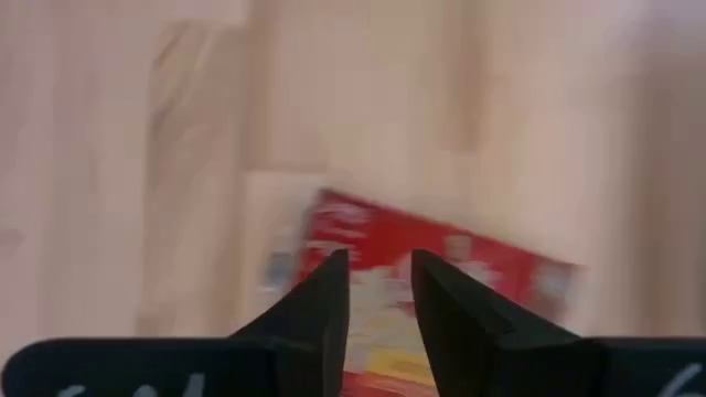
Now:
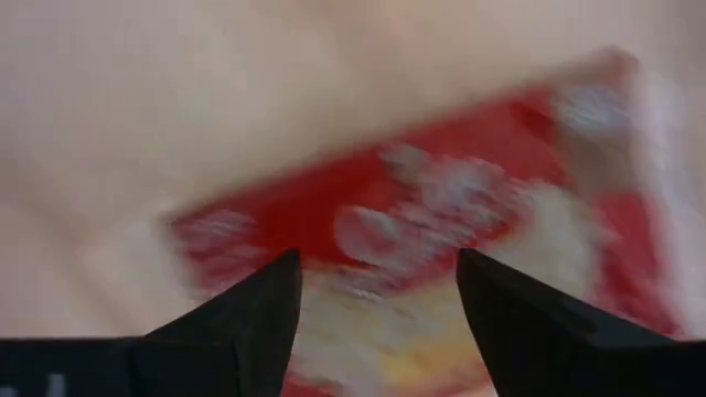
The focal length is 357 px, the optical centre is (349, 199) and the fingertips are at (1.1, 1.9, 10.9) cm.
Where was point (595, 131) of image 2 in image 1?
[546, 290]
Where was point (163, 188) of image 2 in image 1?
[329, 170]
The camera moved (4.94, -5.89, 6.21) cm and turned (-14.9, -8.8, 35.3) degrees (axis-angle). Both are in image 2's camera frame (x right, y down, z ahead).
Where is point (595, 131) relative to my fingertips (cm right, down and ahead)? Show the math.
Same point in image 1: (546, 290)
Lens distortion: small
Without the rotation = (546, 290) rotated by (14.9, 8.8, -35.3) degrees = (615, 42)
Shift in y = 42 - 131 = -89 px
Pixels from centre = 42 - 199 = -157 px
Depth = (focal length · move down - pixels from centre · move ahead) / shift = (357 · (-5.89) - (-157) · 6.21) / (-89) = (-2102.73 - (-974.97)) / (-89) = -1127.76 / (-89) = 12.7 cm
Right of the camera = (x - centre x) · depth / focal length = (595 - 349) · 12.7 / 357 = 8.8 cm
Down from the camera = (y - centre y) · depth / focal length = (131 - 199) · 12.7 / 357 = -2.4 cm
From the fingertips = (right, down, depth) - fingertips = (8.8, -2.4, 12.7) - (1.1, 1.9, 10.9) = (7.7, -4.3, 1.8) cm
Is that point where the fingertips would close? no
